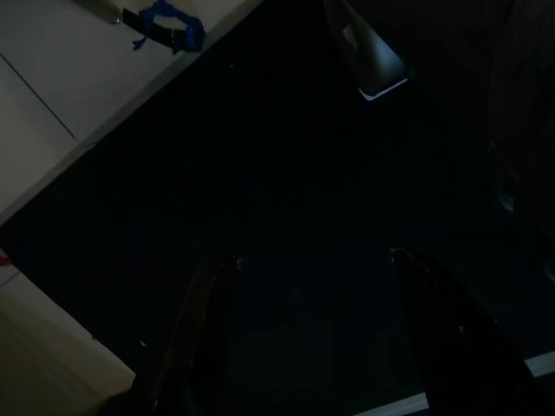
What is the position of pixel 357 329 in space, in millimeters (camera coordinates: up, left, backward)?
(-145, -91, -418)

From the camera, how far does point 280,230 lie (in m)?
0.365

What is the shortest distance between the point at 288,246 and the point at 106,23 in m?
0.257

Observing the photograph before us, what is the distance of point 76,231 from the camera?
38.9 centimetres

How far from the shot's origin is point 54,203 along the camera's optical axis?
0.375m

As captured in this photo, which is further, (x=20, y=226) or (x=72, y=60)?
(x=20, y=226)

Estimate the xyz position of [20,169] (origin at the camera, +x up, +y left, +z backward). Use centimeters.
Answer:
(3.8, 26.5, -35.8)

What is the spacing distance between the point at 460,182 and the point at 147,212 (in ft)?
1.014

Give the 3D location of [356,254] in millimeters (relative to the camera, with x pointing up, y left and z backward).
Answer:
(-49, -80, -369)

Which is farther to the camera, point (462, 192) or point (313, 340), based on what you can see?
point (313, 340)

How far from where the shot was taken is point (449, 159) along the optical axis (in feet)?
1.038

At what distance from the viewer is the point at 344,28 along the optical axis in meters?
0.272

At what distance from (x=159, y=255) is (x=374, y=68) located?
28.7 cm

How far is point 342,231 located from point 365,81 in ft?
0.481

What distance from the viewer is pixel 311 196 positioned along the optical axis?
0.346 meters

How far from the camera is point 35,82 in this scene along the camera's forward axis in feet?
1.021

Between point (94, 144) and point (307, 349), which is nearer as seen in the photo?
point (94, 144)

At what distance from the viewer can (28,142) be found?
34.2 centimetres

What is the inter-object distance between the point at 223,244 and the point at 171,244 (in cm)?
5.8

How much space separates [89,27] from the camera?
0.937ft

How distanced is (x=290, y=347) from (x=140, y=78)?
1.130ft
